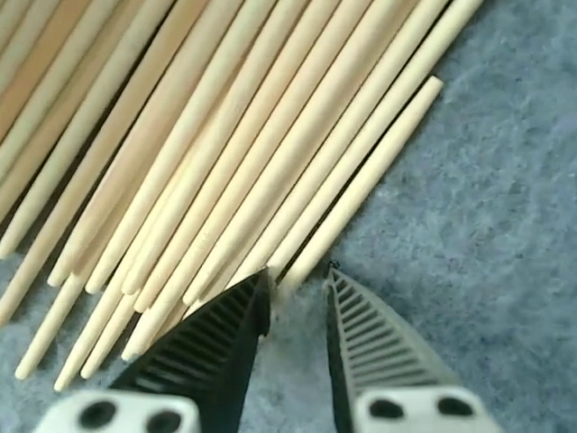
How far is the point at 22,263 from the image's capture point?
0.139 m

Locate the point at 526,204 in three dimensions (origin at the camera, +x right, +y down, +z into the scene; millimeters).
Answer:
(65, -3, 112)

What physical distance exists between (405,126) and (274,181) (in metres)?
0.038

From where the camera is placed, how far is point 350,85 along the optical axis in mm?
106

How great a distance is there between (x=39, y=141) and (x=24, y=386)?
0.319ft

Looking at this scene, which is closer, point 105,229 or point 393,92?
point 393,92

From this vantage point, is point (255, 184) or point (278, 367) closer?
point (255, 184)

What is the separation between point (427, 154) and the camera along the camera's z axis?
0.367ft

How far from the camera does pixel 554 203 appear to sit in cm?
11.1

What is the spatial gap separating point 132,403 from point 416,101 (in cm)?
9.4

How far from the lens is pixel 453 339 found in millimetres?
126

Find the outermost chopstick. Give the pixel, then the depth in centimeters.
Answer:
(361, 185), 11.3 centimeters

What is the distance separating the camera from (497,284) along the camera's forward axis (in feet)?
0.392

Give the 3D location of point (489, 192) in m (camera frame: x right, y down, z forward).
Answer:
(0.055, -0.007, 0.112)

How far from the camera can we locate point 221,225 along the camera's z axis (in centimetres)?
12.3

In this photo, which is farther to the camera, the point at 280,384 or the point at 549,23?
the point at 280,384

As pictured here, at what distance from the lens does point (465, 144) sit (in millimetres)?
110

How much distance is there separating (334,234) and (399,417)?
0.183ft
